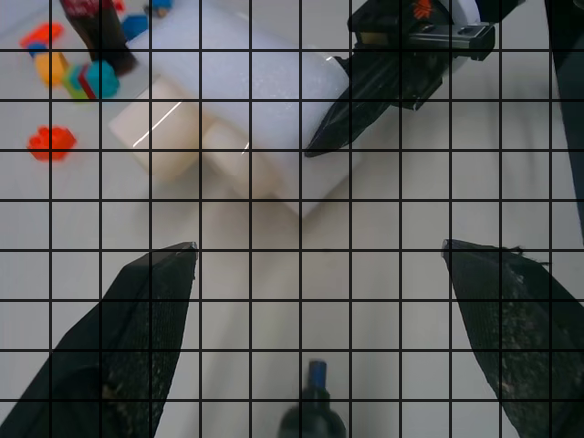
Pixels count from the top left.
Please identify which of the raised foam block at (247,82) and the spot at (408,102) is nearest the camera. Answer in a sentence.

It's the raised foam block at (247,82).

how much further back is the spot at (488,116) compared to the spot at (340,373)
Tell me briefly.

11.9 centimetres, approximately.

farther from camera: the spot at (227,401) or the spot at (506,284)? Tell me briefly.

Farther: the spot at (227,401)

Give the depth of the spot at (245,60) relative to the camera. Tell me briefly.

18.7 centimetres from the camera.

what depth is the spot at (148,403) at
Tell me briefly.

6.7 centimetres or so.

